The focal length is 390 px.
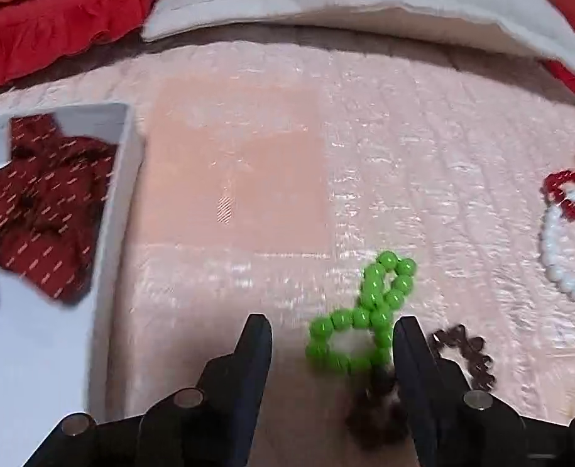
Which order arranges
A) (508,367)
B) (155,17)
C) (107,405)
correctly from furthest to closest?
(155,17)
(508,367)
(107,405)

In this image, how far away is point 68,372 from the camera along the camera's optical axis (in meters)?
0.133

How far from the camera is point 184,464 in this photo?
2.55 inches

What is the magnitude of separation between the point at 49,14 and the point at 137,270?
229 millimetres

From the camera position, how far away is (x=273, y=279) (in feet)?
0.559

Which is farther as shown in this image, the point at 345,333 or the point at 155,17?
the point at 155,17

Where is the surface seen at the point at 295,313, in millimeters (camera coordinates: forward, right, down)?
(162, 3, 34)

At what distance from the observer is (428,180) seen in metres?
0.219

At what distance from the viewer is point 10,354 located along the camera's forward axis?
13.1cm

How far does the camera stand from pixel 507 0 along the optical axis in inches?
9.86

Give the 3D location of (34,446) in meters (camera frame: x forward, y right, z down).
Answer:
(0.112, -0.103, 0.082)

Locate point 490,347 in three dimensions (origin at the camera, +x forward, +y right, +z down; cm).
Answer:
(15.8, 9.4, 5.4)

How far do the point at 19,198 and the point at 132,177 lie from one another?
0.197 ft

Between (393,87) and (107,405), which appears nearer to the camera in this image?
(107,405)

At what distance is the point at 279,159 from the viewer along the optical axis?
21.4cm

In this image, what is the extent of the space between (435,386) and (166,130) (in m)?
0.202

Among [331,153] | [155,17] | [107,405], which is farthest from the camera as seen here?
[155,17]

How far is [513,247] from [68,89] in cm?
31.9

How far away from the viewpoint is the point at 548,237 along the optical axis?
197 millimetres

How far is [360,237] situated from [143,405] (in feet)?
0.413

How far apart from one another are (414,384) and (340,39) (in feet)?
1.020

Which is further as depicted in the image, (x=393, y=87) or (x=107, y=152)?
(x=393, y=87)

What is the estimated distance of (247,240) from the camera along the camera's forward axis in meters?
0.181
